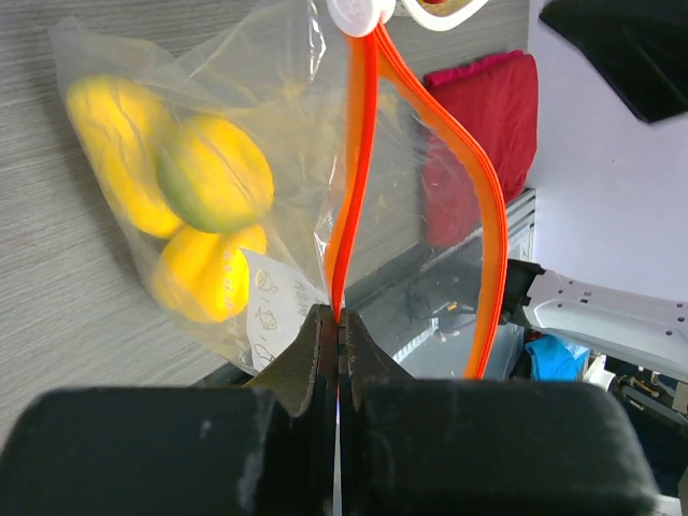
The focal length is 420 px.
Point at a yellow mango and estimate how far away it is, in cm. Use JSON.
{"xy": [120, 120], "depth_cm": 25.5}
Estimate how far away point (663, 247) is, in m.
0.71
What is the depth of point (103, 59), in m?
0.28
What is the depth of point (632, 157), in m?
0.69
